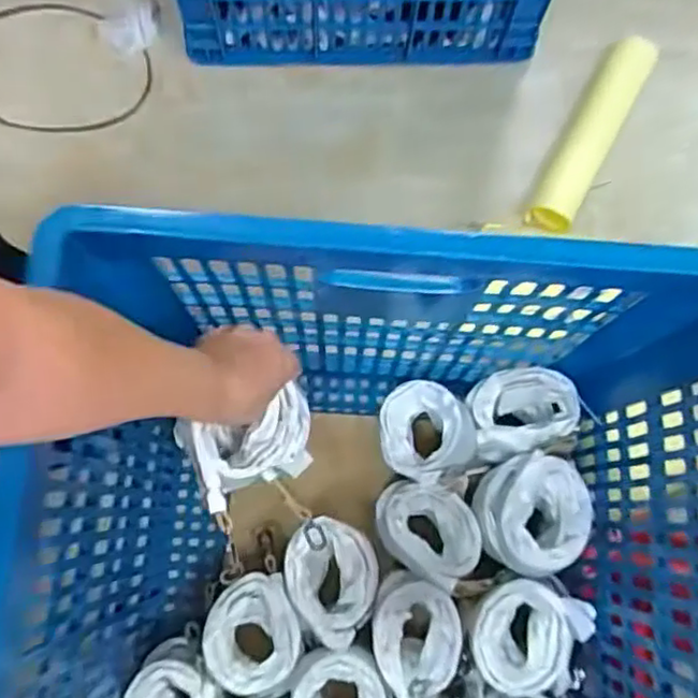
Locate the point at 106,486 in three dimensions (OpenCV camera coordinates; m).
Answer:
(-0.197, 0.112, 0.576)

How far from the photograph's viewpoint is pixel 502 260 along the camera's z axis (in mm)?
455

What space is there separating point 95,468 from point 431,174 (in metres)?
0.60

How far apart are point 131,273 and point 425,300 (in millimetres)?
221

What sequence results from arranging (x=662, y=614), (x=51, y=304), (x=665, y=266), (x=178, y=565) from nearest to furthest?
1. (x=51, y=304)
2. (x=665, y=266)
3. (x=662, y=614)
4. (x=178, y=565)

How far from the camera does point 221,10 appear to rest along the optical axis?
2.755 ft

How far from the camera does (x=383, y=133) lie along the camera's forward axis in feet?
3.09

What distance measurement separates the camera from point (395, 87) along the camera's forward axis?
933mm

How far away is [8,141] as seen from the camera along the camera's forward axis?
0.91 metres

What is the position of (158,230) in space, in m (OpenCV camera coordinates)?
(-0.120, -0.075, 0.445)

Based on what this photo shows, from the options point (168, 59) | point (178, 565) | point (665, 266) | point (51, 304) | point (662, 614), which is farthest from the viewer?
point (168, 59)

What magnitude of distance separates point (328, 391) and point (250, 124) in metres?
0.38

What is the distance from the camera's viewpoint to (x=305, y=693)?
2.172ft

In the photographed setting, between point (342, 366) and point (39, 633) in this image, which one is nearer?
point (39, 633)

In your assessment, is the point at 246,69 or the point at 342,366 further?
the point at 246,69

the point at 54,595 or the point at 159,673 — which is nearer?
the point at 54,595

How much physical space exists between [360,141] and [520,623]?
0.62m

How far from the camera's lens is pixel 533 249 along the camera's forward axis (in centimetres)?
45.2

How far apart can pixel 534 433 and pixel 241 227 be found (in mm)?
408

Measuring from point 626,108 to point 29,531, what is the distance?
0.82m

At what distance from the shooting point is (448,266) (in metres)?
0.47

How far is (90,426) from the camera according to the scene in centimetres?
38.6

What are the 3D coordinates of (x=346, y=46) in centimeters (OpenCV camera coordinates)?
(-0.3, -39.2, 91.7)
